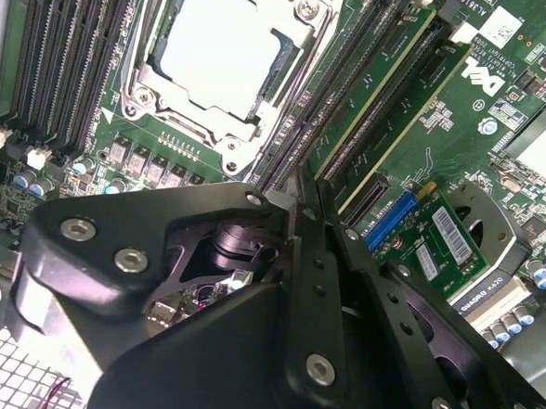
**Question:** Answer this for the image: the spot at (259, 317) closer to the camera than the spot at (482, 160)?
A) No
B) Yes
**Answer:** B) Yes

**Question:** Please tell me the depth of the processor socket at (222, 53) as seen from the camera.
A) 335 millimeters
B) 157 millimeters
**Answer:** B) 157 millimeters

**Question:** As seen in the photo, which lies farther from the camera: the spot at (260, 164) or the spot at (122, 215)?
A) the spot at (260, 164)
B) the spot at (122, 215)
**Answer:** A) the spot at (260, 164)

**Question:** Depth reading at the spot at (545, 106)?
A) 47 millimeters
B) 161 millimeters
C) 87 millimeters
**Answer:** B) 161 millimeters

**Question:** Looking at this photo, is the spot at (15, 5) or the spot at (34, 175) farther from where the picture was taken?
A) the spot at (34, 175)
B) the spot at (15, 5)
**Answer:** A) the spot at (34, 175)

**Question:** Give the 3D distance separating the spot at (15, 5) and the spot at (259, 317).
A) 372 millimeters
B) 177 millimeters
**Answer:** B) 177 millimeters

